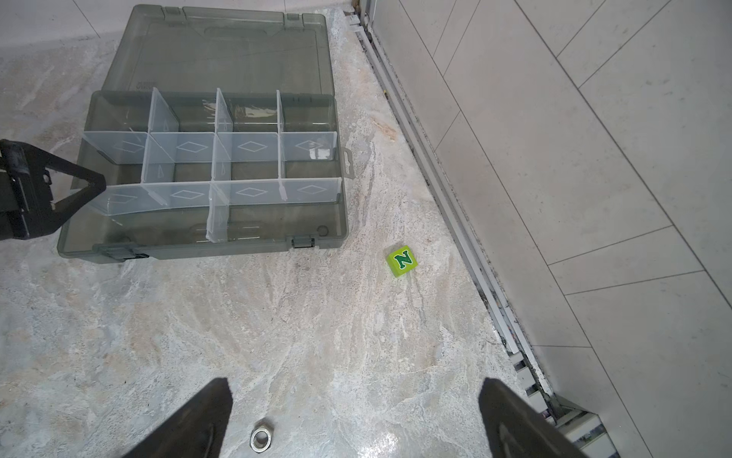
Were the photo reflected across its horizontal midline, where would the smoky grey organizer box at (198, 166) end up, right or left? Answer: left
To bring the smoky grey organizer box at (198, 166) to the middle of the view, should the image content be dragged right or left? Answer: right
